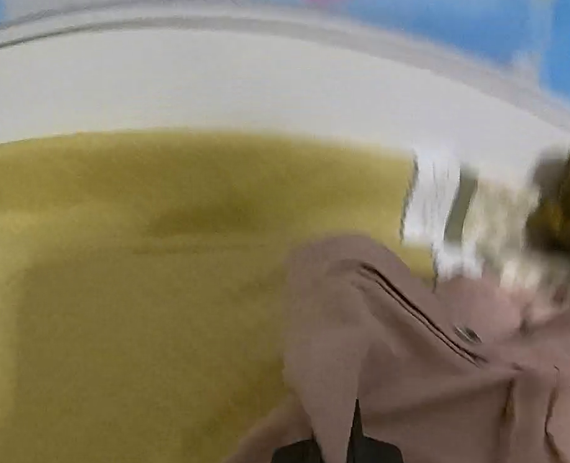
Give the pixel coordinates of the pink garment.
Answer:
(549, 425)

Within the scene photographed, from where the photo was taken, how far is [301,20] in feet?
0.86

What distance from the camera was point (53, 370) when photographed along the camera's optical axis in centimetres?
18.8

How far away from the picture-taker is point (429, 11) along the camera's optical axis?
0.840 feet

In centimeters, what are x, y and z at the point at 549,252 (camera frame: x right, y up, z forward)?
(30.0, -1.0, 36.4)

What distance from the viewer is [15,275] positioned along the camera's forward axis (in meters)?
0.24

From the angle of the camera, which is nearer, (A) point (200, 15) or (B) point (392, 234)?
(A) point (200, 15)

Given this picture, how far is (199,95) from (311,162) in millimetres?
113

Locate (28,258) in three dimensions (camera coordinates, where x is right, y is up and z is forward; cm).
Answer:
(-20.5, -0.9, 25.6)

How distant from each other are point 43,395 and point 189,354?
95mm

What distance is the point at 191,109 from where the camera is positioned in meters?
0.31

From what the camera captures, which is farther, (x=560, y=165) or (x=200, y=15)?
(x=560, y=165)

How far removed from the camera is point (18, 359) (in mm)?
189

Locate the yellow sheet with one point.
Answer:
[114,326]

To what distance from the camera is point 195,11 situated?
0.25 meters

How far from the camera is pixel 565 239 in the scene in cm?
35.0

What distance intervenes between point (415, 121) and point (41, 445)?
1.209 ft

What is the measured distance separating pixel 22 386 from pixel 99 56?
24.4cm
